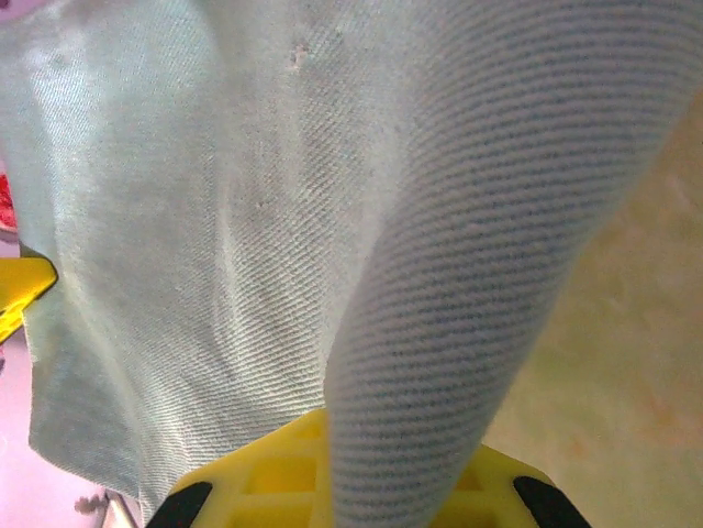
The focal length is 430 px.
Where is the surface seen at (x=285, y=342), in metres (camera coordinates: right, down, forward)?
(-0.028, 0.032, 0.174)

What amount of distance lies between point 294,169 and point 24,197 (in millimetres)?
197

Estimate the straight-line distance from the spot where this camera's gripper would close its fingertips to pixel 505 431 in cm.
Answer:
22.9

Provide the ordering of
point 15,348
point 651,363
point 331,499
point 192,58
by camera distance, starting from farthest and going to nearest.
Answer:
point 15,348
point 651,363
point 192,58
point 331,499

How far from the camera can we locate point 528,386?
282 mm

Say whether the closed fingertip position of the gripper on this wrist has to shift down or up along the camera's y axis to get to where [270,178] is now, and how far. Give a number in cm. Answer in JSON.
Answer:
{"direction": "up", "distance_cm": 7.3}

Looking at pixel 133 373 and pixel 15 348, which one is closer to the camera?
pixel 133 373

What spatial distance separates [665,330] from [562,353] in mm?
57

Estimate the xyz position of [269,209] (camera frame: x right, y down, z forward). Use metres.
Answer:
(-0.035, -0.023, 0.179)

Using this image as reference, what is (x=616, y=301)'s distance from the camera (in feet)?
0.844

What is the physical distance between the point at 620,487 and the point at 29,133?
39.3 centimetres

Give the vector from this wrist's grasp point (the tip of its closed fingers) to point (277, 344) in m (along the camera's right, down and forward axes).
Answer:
(-0.033, -0.004, 0.082)

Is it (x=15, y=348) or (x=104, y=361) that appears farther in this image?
(x=15, y=348)

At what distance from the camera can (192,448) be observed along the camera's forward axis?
0.660 feet

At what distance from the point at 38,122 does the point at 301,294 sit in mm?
198

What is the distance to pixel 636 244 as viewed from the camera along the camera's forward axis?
256 millimetres

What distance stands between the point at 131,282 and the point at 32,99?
0.120 meters

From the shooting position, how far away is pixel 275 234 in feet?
0.575

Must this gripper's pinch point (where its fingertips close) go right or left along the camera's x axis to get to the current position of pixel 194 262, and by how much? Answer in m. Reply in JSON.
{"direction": "left", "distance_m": 0.079}

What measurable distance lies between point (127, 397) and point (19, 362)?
491 mm

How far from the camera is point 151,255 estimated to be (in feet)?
0.726

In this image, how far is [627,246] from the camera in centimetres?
25.9

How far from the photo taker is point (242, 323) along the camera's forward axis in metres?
0.184

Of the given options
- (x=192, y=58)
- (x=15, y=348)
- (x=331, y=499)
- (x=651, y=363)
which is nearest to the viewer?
(x=331, y=499)

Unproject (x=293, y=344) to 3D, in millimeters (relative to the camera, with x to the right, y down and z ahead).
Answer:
(-24, 32, 172)

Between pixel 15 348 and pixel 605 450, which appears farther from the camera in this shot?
pixel 15 348

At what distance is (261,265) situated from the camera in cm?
17.9
